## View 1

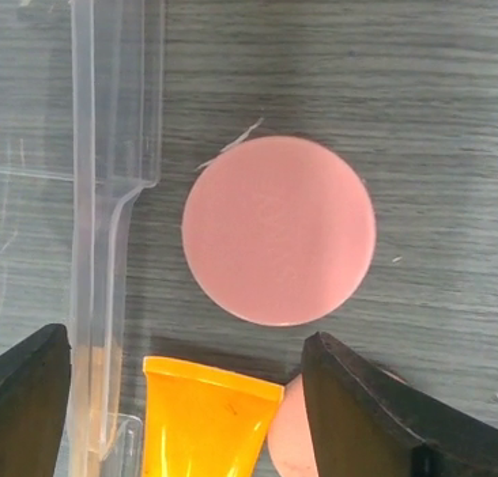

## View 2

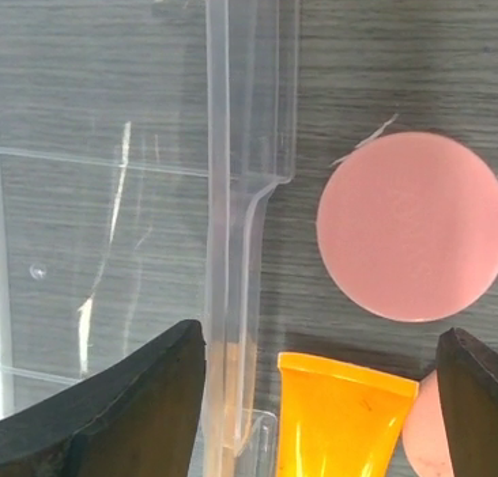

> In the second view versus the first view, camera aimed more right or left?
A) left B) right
A)
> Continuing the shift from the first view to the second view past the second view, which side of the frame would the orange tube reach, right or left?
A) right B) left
A)
